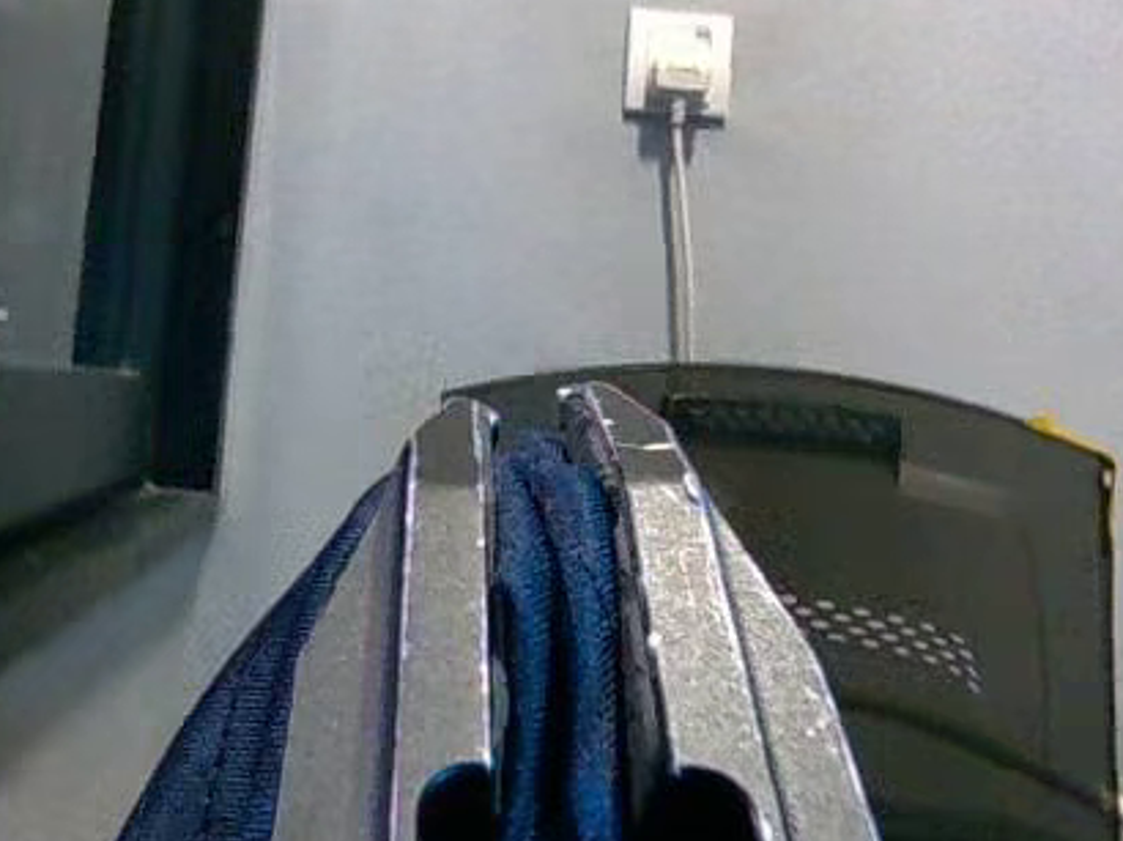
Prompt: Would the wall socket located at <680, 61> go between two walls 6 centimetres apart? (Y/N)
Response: N

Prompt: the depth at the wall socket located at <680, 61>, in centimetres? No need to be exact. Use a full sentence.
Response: Along the camera's viewing axis, the wall socket located at <680, 61> is 91 centimetres out.

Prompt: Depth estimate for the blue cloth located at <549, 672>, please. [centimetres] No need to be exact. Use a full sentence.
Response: The z-distance from the camera to the blue cloth located at <549, 672> is 8 centimetres.

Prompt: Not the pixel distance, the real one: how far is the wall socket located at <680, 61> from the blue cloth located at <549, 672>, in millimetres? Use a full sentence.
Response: The vector from the wall socket located at <680, 61> to the blue cloth located at <549, 672> has a length of 880 millimetres.

